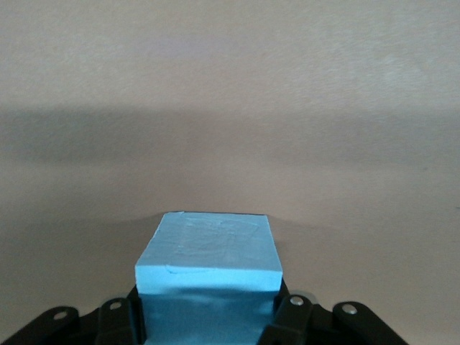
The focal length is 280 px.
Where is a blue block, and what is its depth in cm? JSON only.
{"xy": [210, 272], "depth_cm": 11.5}
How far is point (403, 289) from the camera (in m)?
0.184
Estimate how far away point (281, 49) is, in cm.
14.5
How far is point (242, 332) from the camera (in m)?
0.123
